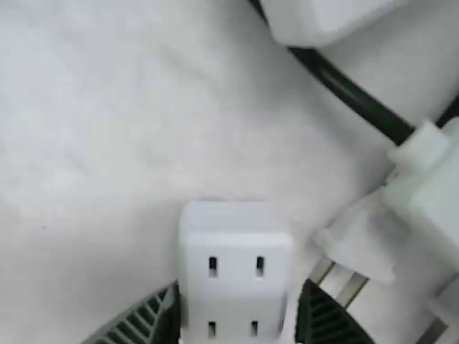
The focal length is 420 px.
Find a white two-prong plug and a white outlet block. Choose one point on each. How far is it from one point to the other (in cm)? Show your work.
White two-prong plug: pixel (363, 238), depth ≈ 12.3 cm
White outlet block: pixel (234, 267), depth ≈ 10.8 cm
Offset across the image ≈ 4.0 cm
Depth offset = 12.3 − 10.8 = 1.5 cm
Distance = √(offset across the image² + depth offset²) = √(4.0² + 1.5²) = 4.3 cm
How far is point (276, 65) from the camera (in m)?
0.112
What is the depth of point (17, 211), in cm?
12.7
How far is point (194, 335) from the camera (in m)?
0.117
